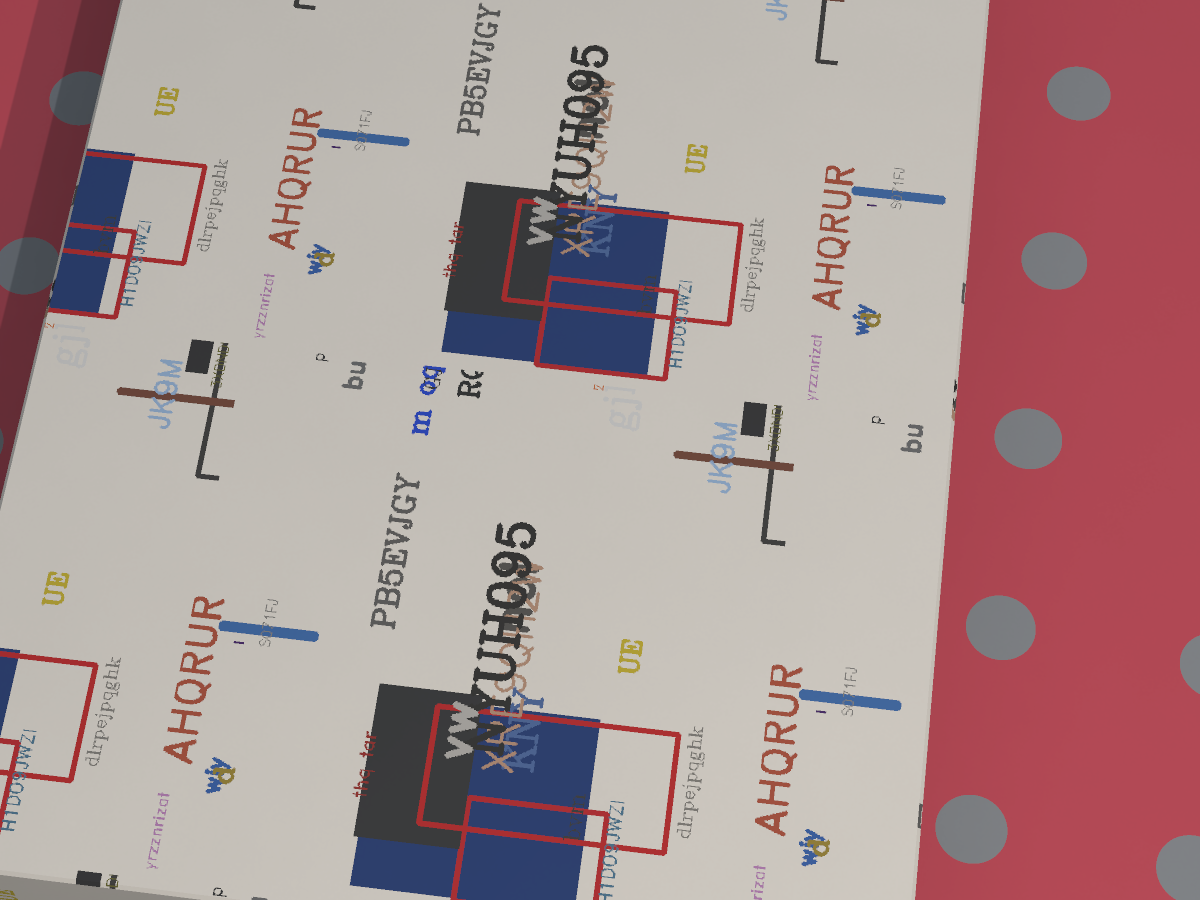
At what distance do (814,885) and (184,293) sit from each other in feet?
0.645

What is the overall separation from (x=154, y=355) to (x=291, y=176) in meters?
0.055

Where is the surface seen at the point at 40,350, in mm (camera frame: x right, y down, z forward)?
(-126, -22, 647)

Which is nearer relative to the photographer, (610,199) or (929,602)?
(929,602)

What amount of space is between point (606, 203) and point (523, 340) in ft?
0.132

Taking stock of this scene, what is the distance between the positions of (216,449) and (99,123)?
9.1cm

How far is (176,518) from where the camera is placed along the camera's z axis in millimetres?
629

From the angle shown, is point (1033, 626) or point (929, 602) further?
point (1033, 626)

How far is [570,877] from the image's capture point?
59.3 centimetres

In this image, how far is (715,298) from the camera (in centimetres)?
65.2

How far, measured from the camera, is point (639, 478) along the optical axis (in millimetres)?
633

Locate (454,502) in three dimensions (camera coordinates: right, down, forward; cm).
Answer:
(-3.2, 1.2, 63.0)

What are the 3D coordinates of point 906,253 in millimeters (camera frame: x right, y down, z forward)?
(70, -45, 657)

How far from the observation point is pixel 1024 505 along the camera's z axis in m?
0.694

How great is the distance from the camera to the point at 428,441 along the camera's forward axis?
637 mm

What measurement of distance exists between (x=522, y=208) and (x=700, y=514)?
0.286ft

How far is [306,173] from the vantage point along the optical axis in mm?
667

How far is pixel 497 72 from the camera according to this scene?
67.9 cm

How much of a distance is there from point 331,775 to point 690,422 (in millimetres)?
112

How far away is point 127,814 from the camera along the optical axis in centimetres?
59.9

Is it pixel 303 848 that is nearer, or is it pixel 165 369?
pixel 303 848
